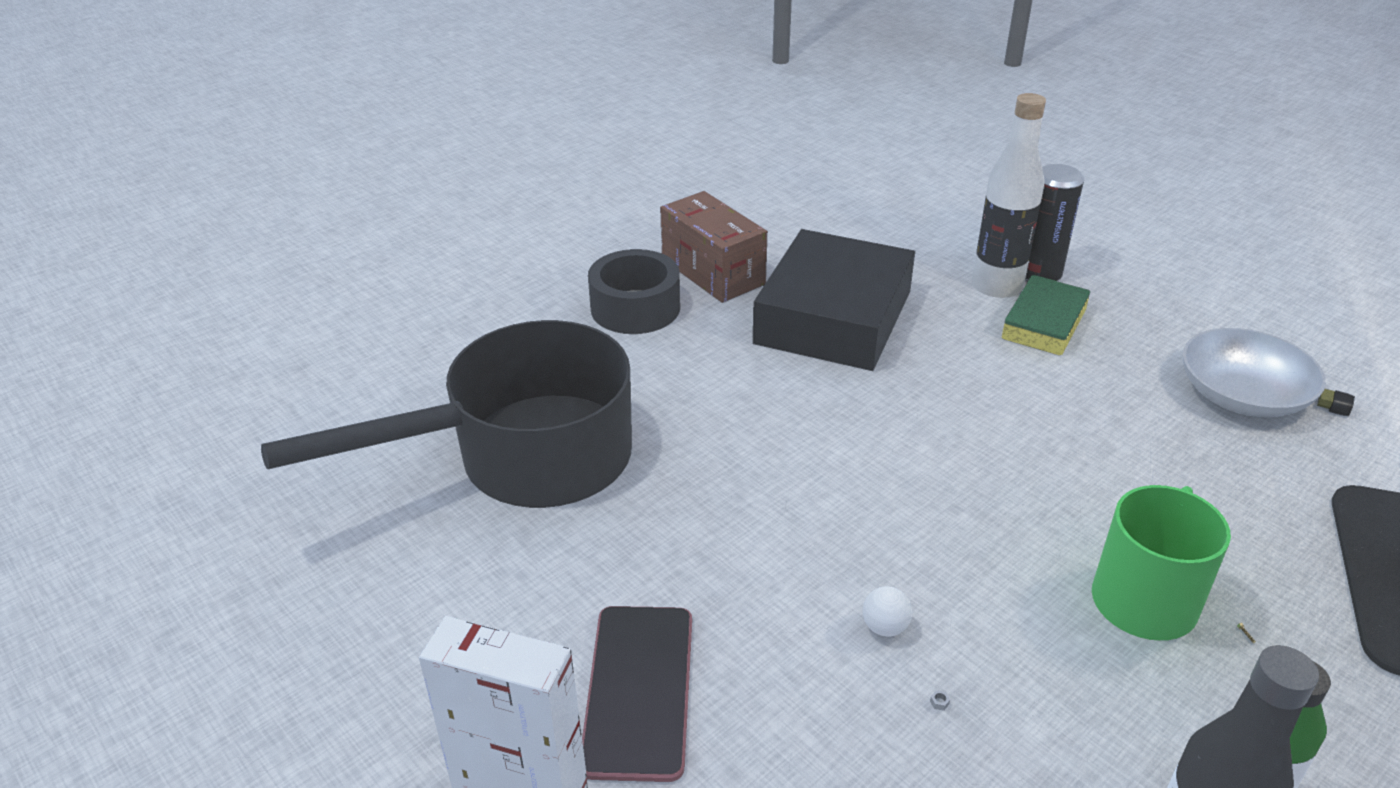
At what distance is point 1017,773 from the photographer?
2.695 feet

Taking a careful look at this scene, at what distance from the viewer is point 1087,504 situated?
104.0 centimetres

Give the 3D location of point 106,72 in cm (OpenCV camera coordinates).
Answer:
(-97.3, -52.7, 184.9)

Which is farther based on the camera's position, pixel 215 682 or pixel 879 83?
pixel 879 83

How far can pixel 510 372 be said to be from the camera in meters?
1.13

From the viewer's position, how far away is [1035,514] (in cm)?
103.0

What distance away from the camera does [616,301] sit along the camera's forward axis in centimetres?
123.4

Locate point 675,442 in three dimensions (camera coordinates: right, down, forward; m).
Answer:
(-0.024, 0.048, 1.113)

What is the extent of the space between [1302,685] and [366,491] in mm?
786

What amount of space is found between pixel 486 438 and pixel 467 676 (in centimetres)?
33.3

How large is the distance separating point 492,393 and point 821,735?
48.6cm

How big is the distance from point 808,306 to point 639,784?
55.7 cm

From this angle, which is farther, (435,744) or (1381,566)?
(1381,566)

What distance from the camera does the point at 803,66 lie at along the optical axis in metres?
1.85

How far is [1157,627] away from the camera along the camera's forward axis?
90.6 cm

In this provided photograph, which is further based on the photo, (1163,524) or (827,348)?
(827,348)

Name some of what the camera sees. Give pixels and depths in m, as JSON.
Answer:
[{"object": "ball", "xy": [887, 611], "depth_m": 0.897}, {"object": "bottle", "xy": [1011, 205], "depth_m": 1.236}]

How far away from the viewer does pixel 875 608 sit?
0.90m
